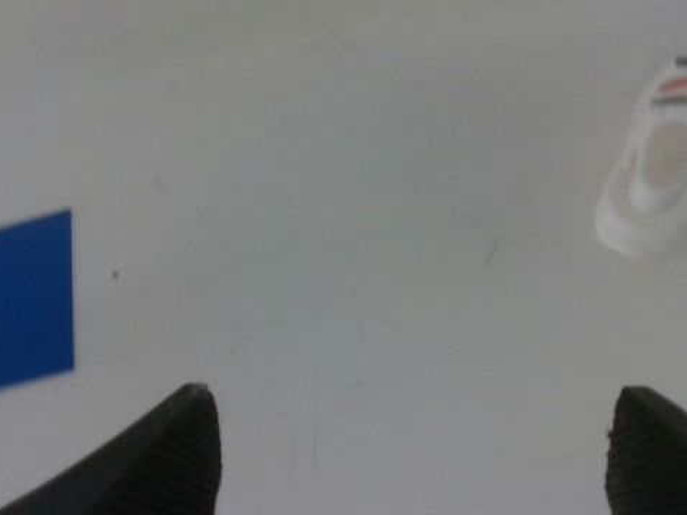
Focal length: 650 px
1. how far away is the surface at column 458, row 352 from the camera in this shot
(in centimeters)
31.6 centimetres.
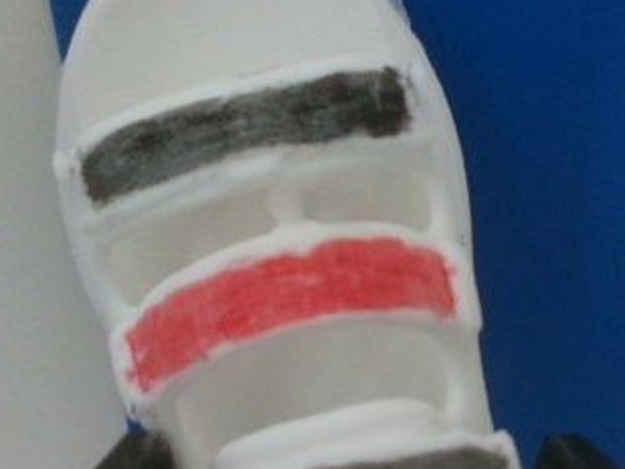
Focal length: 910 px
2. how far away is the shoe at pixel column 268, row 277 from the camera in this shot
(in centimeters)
9.9 centimetres.
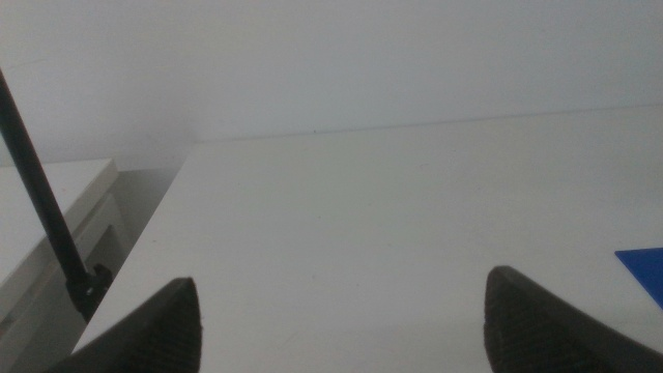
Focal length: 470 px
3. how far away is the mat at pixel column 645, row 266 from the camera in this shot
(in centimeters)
35.1 centimetres.
